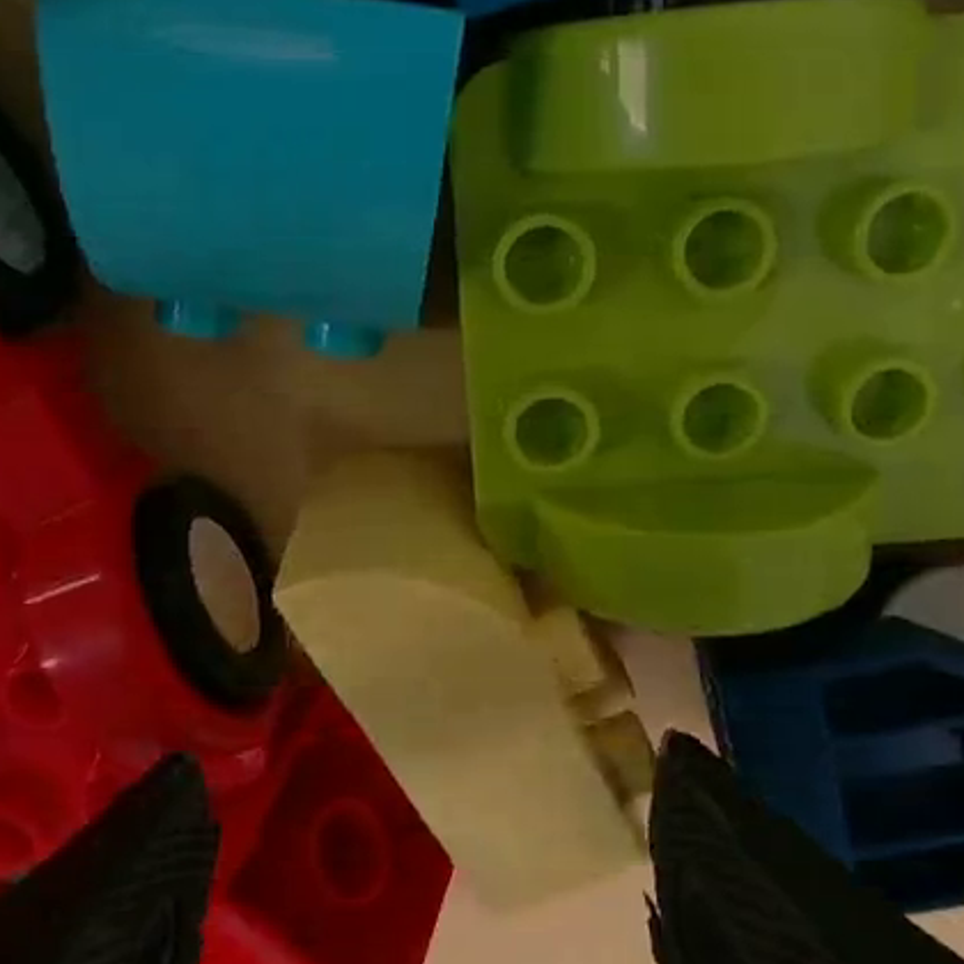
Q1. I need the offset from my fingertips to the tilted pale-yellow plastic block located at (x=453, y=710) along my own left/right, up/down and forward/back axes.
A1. 0.2 cm to the right, 1.2 cm up, 0.1 cm back.

